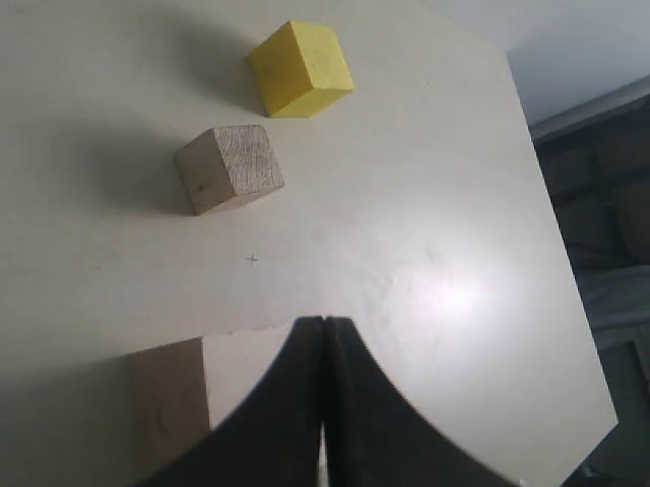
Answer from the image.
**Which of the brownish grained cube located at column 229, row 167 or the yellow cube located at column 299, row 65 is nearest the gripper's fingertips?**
The brownish grained cube is nearest.

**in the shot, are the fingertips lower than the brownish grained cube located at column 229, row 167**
Yes.

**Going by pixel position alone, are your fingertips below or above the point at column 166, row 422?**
The fingertips appear above the point at column 166, row 422 in the picture.

